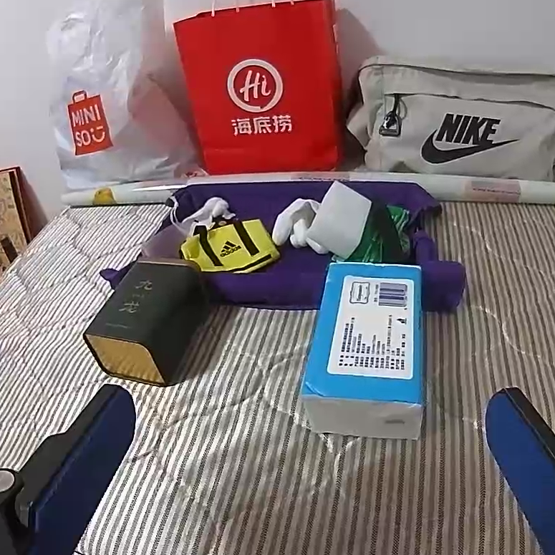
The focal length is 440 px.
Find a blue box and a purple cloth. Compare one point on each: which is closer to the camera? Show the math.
Blue box: pixel (364, 365), depth ≈ 32.4 cm
Purple cloth: pixel (292, 281), depth ≈ 45.0 cm
Comparison: 32.4 < 45.0
Answer: blue box
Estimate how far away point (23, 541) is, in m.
0.057
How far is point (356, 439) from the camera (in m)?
0.339
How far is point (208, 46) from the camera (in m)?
0.585
